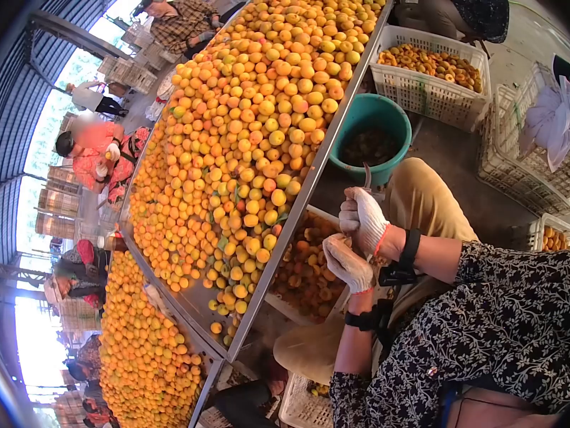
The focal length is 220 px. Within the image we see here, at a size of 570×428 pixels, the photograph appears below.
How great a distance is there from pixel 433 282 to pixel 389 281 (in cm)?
13.5

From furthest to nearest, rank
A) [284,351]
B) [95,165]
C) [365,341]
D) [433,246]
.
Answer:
1. [95,165]
2. [284,351]
3. [365,341]
4. [433,246]

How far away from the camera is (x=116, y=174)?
3.620 ft

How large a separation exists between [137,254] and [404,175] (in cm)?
100.9

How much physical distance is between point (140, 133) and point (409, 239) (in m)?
1.42

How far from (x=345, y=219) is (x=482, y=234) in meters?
0.75

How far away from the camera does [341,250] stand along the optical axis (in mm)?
353

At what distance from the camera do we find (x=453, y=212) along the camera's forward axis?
0.34 metres

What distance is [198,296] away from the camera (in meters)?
0.66

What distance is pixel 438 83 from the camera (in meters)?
0.55

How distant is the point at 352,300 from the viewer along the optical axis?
37.3 centimetres

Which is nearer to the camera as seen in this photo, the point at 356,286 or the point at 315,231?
the point at 356,286

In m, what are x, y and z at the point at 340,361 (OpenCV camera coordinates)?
(0.103, 0.278, 0.336)

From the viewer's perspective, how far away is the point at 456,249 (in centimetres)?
28.3

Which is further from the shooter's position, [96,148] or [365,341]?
[96,148]

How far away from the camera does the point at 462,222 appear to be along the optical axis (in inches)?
13.42

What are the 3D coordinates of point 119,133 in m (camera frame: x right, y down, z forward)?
(-1.051, -0.514, 1.015)

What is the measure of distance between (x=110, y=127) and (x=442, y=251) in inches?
68.05

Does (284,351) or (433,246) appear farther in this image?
(284,351)

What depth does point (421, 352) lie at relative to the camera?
189 mm

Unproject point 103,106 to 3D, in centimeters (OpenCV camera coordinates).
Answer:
(-402.7, -240.1, 310.6)

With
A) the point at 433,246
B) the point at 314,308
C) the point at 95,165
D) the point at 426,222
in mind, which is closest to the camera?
the point at 433,246

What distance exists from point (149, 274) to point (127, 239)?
0.28m
